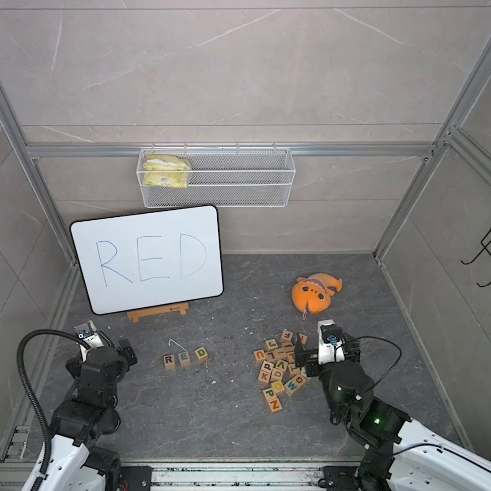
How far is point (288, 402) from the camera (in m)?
0.877
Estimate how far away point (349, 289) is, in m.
1.129
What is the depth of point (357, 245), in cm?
125.4
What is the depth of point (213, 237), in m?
0.953
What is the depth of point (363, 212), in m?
1.128
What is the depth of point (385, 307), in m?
1.084
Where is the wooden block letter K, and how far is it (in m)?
(264, 378), 0.890 m
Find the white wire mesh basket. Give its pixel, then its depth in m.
(263, 182), 0.901 m
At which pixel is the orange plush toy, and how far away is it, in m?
(312, 294), 1.009 m
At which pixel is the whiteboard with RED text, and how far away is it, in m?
(128, 262), 0.946 m
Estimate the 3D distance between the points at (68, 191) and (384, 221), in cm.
110.6
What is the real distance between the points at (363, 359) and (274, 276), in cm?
39.5
